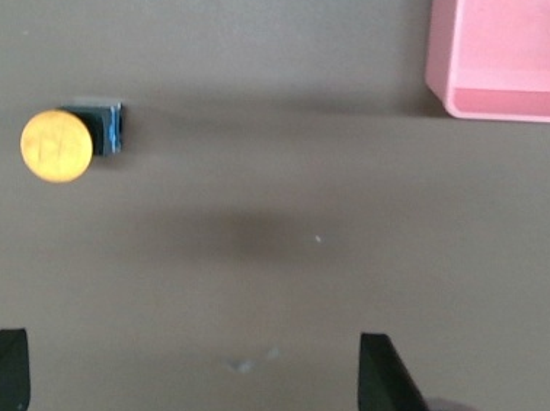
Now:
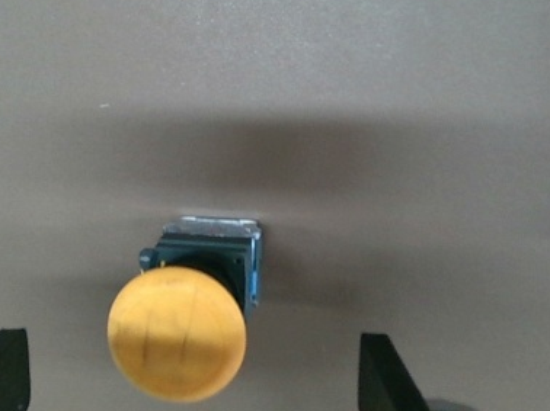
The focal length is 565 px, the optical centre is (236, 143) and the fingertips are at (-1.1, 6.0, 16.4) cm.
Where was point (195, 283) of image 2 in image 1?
[64, 118]
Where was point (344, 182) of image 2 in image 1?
[170, 79]
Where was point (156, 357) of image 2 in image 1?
[45, 157]
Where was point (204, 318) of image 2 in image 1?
[69, 135]
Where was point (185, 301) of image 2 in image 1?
[59, 125]
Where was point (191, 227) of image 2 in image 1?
[79, 105]
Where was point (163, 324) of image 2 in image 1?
[48, 138]
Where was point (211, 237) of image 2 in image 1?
[88, 108]
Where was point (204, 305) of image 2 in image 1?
[68, 128]
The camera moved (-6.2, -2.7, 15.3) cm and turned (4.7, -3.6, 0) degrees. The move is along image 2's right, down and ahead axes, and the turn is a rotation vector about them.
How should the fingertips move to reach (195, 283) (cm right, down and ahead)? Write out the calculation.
Match in image 1: (64, 118)
Lens distortion: small
With the camera's turn undone = (64, 118) rotated by (-4.7, 3.6, 0) degrees = (102, 164)
Parallax in y = 164 - 283 = -119 px
Pixels from centre = 164 - 143 = 21 px
Depth = (focal length * move down - pixels from centre * move ahead) / parallax = (565 * (-2.7) - 21 * 15.3) / (-119) = (-1525.5 - 321.3) / (-119) = -1846.8 / (-119) = 15.5 cm
Right of the camera = (x - centre x) * depth / focal length = (195 - 236) * 15.5 / 565 = -1.1 cm
Down from the camera = (y - centre y) * depth / focal length = (283 - 143) * 15.5 / 565 = 3.8 cm
From the fingertips = (right, down, depth) - fingertips = (-1.1, 3.8, 15.5) - (-1.1, 6.0, 16.4) = (0.0, -2.2, -0.9) cm
Between the fingers? no
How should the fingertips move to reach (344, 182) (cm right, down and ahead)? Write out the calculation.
Match in image 1: (170, 79)
Lens distortion: small
With the camera's turn undone = (170, 79) rotated by (-4.7, 3.6, 0) degrees = (206, 126)
Parallax in x = 206 - 344 = -138 px
Pixels from centre = 206 - 236 = -30 px
Depth = (focal length * move right - pixels from centre * move ahead) / parallax = (565 * (-6.2) - (-30) * 15.3) / (-138) = (-3503 - (-459)) / (-138) = -3044 / (-138) = 22.1 cm
Right of the camera = (x - centre x) * depth / focal length = (344 - 236) * 22.1 / 565 = 4.2 cm
Down from the camera = (y - centre y) * depth / focal length = (182 - 143) * 22.1 / 565 = 1.5 cm
From the fingertips = (right, down, depth) - fingertips = (4.2, 1.5, 22.1) - (-1.1, 6.0, 16.4) = (5.3, -4.5, 5.7) cm
Between the fingers? no
